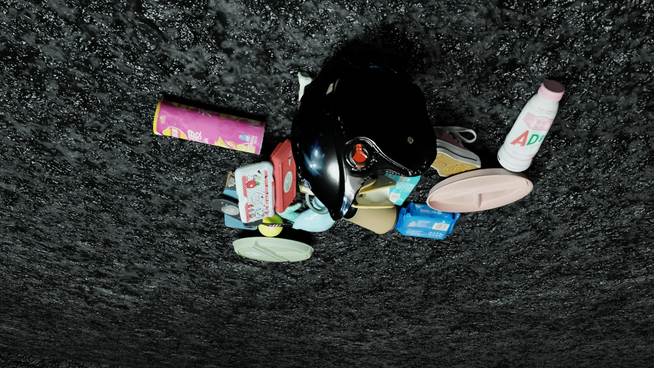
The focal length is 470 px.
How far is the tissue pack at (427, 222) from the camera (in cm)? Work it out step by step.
Edges: (398, 215), (452, 229)
Real size parallel to the image plane ~ 14.2 cm
Size in pixels = sqrt((452 - 398)**2 + (229 - 215)**2) = 56 px
Distance = focal length * real size / size in pixels = 470 * 14.2 / 56 = 119.2 cm
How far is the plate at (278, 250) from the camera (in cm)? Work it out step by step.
Edges: (232, 245), (313, 250)
Real size parallel to the image plane ~ 22.9 cm
Size in pixels = sqrt((313 - 232)**2 + (250 - 245)**2) = 81 px
Distance = focal length * real size / size in pixels = 470 * 22.9 / 81 = 132.9 cm
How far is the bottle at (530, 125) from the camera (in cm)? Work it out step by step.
Edges: (556, 81), (507, 169)
Real size parallel to the image plane ~ 19.4 cm
Size in pixels = sqrt((556 - 507)**2 + (169 - 81)**2) = 101 px
Distance = focal length * real size / size in pixels = 470 * 19.4 / 101 = 90.3 cm
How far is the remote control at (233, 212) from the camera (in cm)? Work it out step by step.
Edges: (213, 198), (260, 223)
Real size parallel to the image plane ~ 12.8 cm
Size in pixels = sqrt((260 - 213)**2 + (223 - 198)**2) = 53 px
Distance = focal length * real size / size in pixels = 470 * 12.8 / 53 = 113.5 cm
